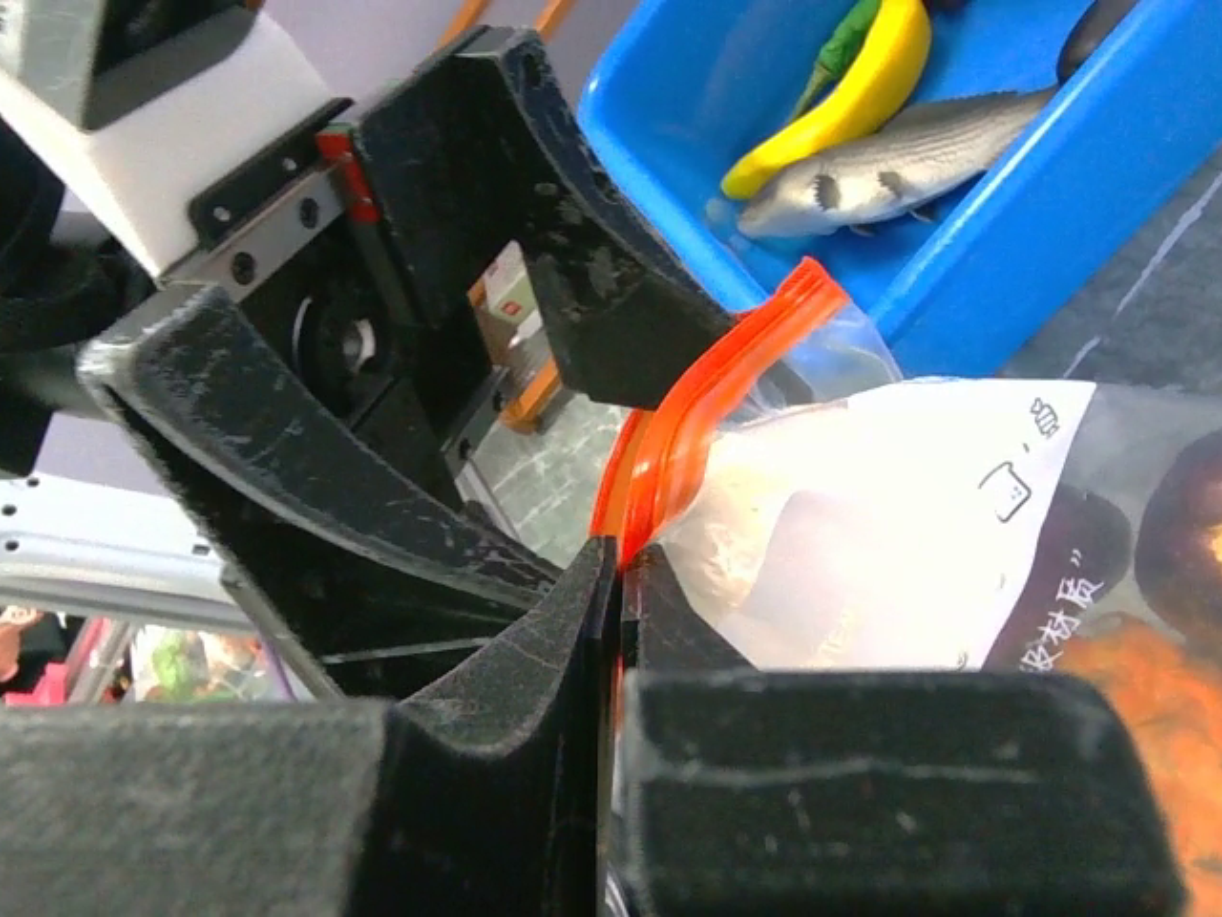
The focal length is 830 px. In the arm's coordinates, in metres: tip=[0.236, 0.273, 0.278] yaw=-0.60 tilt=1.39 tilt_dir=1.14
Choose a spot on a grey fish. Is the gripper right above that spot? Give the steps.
Grey fish: pixel (877, 176)
Spot straight below the gripper: (1100, 725)
Offset right in the image ≈ -0.036 m
Offset up in the image ≈ 0.276 m
Image right, in the arm's axes = (cos(yaw), sin(yaw)) = (cos(-0.60), sin(-0.60)) = (0.825, -0.565)
Image up, in the arm's axes = (-sin(yaw), cos(yaw)) = (0.565, 0.825)
Move = offset right · image right + offset up · image up = -0.036 · (0.825, -0.565) + 0.276 · (0.565, 0.825) = (0.126, 0.248) m
Target = tip + move = (0.236, 0.273) + (0.126, 0.248) = (0.362, 0.521) m
Distance to move = √(0.126² + 0.248²) = 0.278 m
Lined up (within 0.02 m)? 0.278 ≥ 0.02, so no
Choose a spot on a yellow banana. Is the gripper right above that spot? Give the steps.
Yellow banana: pixel (871, 94)
Spot straight below the gripper: (1100, 725)
Offset right in the image ≈ -0.035 m
Offset up in the image ≈ 0.344 m
Image right, in the arm's axes = (cos(yaw), sin(yaw)) = (cos(-0.60), sin(-0.60)) = (0.825, -0.565)
Image up, in the arm's axes = (-sin(yaw), cos(yaw)) = (0.565, 0.825)
Move = offset right · image right + offset up · image up = -0.035 · (0.825, -0.565) + 0.344 · (0.565, 0.825) = (0.165, 0.304) m
Target = tip + move = (0.236, 0.273) + (0.165, 0.304) = (0.401, 0.577) m
Distance to move = √(0.165² + 0.304²) = 0.346 m
Lined up (within 0.02 m)? 0.346 ≥ 0.02, so no
